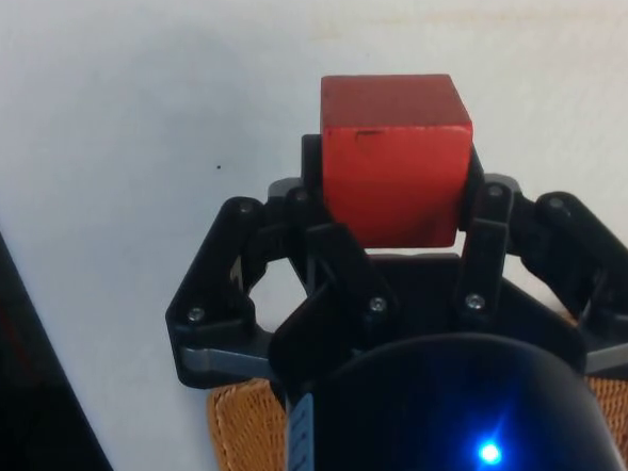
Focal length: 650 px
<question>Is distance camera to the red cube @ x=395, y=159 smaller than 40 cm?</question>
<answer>Yes.</answer>
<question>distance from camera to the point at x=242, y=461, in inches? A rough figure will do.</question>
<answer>~22 in.</answer>
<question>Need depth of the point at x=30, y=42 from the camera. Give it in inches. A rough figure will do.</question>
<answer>~16 in.</answer>
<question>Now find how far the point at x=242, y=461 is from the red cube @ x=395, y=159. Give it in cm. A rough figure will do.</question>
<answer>~43 cm.</answer>
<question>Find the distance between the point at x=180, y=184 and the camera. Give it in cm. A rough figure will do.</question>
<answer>~45 cm.</answer>
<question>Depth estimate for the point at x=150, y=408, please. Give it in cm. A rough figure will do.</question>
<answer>~58 cm.</answer>
